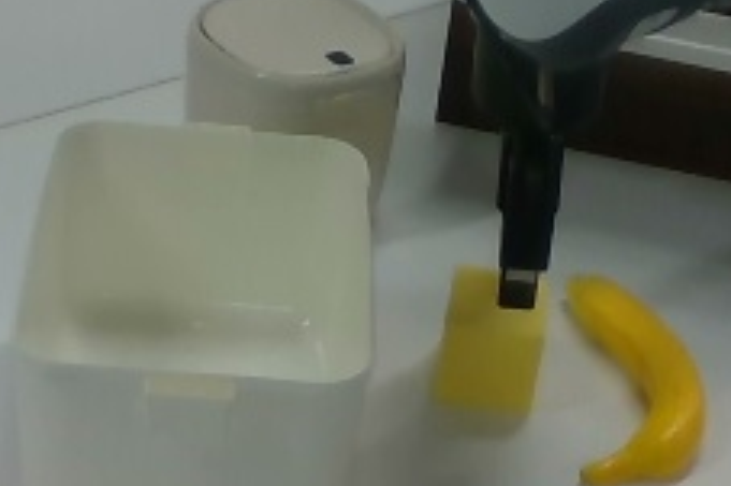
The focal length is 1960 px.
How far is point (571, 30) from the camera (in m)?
0.870
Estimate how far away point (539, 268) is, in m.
1.067
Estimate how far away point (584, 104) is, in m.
1.056
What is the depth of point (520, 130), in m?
1.062
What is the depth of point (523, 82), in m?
1.045
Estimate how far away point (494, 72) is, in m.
1.054
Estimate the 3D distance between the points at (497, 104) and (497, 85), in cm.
1.1
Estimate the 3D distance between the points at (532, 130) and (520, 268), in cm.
7.6
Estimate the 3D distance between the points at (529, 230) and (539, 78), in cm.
8.2
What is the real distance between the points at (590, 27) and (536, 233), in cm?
21.3
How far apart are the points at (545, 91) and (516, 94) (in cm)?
1.6
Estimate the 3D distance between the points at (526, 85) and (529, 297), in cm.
12.9
